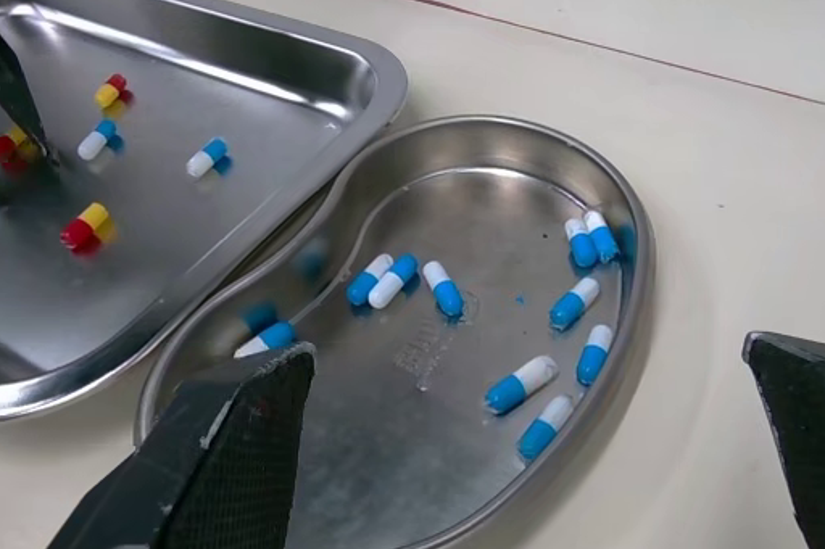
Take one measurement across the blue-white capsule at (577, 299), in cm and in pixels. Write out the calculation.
Physical span ~ 2.1 cm
Edge pixels: (551, 326), (595, 282)
Span in the image = sqrt((595 - 551)**2 + (326 - 282)**2) = 62 px
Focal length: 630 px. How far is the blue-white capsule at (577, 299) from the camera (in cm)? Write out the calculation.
Distance from the camera = focal length * physical span / span in the image = 630 * 2.1 / 62 = 21.3 cm
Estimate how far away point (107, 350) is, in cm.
17.7
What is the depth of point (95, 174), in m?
0.27
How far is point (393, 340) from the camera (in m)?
0.20
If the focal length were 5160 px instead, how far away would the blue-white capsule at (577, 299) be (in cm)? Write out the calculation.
Distance from the camera = focal length * physical span / span in the image = 5160 * 2.1 / 62 = 174.8 cm
